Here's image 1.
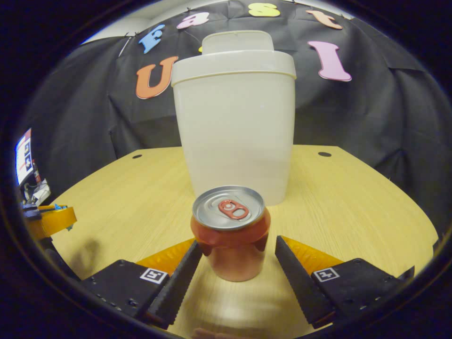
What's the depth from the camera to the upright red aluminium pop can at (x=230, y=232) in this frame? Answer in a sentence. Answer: That's 95 millimetres.
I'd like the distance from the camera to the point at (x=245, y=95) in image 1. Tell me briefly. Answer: 187 millimetres or so.
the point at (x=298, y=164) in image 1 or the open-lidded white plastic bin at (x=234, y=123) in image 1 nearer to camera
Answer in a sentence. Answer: The closer one is the open-lidded white plastic bin at (x=234, y=123) in image 1.
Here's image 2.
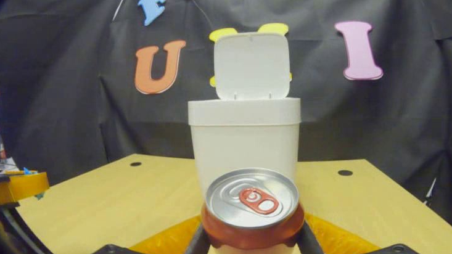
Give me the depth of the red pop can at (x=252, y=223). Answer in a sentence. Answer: It's 89 millimetres away.
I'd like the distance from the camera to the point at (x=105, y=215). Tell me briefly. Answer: About 405 millimetres from the camera.
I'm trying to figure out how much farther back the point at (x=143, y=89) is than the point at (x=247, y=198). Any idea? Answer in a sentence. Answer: It's 851 millimetres farther away.
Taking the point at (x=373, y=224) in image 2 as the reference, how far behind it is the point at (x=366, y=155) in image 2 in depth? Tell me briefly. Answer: By about 366 millimetres.
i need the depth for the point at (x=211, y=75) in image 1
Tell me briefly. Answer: Roughly 177 millimetres from the viewpoint.
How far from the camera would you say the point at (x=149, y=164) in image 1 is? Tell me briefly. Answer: Looks like 557 millimetres.
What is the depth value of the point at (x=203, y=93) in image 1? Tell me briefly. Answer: Maybe 194 millimetres.
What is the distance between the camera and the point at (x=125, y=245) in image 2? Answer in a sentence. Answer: Its depth is about 293 millimetres.
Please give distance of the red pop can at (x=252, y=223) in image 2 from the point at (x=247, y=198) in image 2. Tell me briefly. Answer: About 18 millimetres, straight-line.
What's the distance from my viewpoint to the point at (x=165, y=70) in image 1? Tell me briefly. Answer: 627 millimetres.
